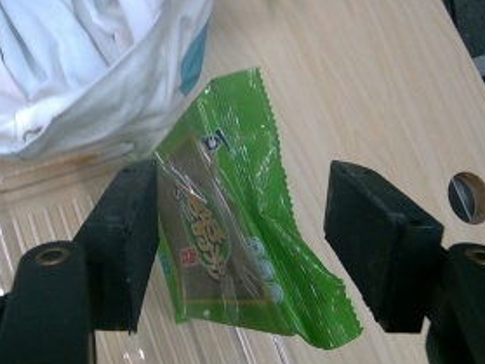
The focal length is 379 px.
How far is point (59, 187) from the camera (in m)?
0.269
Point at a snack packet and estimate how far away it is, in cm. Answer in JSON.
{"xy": [237, 218], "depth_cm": 16.1}
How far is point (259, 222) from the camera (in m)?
0.153
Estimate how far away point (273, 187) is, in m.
0.157
